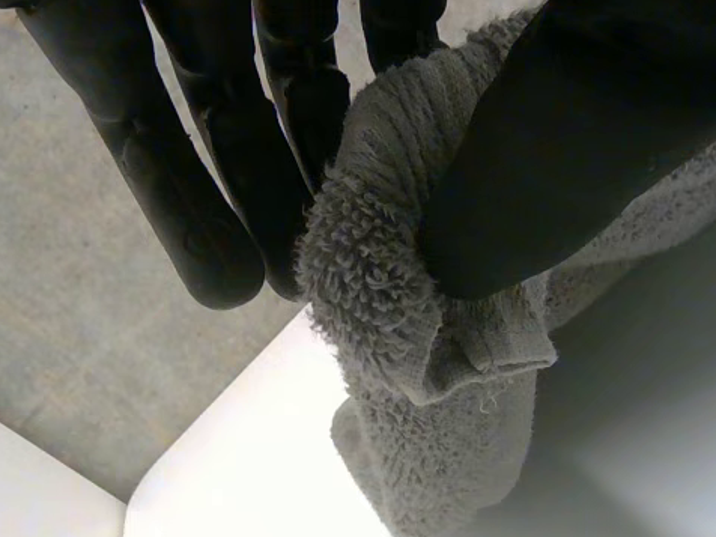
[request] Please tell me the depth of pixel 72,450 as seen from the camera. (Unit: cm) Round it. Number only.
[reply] 66
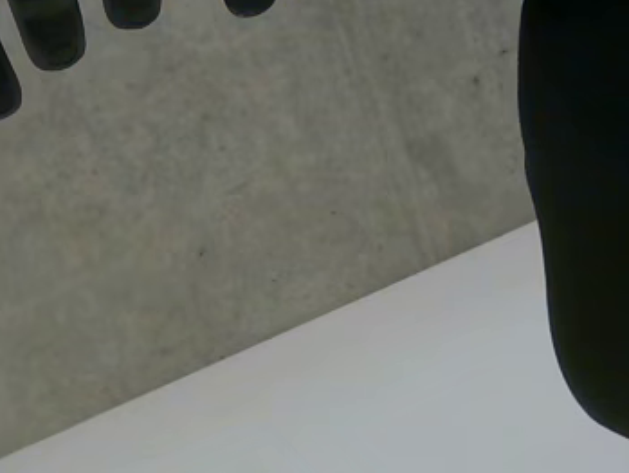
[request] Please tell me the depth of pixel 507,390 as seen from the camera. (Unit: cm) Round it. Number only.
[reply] 42
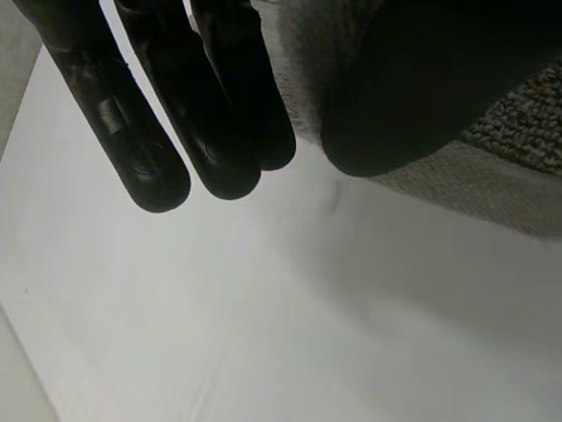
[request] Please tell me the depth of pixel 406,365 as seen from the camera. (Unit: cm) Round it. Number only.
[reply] 20
